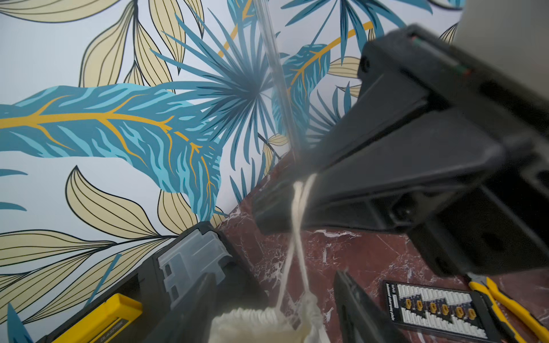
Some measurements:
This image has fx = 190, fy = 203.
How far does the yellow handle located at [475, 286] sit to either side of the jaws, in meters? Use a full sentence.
The horizontal offset in the image from the tool tip to the yellow handle located at [475, 286] is 0.351 metres to the right.
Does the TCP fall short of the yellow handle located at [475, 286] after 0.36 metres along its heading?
No
